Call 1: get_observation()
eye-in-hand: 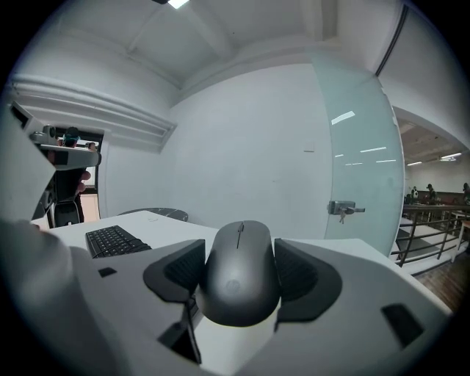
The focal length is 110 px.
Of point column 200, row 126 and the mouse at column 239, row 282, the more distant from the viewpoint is point column 200, row 126.
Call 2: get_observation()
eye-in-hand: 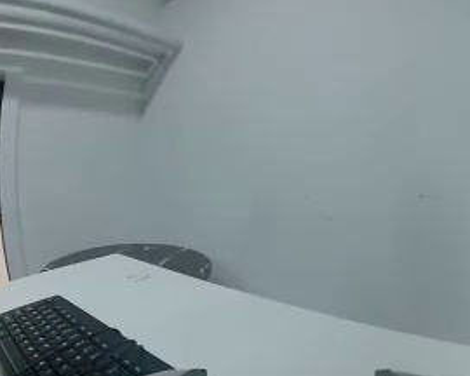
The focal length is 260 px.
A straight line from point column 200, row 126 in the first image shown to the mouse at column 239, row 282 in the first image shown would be 165 centimeters long.
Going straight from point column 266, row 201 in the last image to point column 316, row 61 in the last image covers 68 centimeters.
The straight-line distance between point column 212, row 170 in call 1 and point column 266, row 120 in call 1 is 78 centimeters.
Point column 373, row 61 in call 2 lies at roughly 94 centimeters from the camera.
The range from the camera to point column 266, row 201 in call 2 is 130 centimeters.
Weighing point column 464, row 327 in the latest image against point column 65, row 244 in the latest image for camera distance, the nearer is point column 464, row 327 in the latest image.
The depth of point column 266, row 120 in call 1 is 97 centimeters.
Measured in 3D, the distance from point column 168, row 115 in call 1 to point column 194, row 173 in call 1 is 149 centimeters.
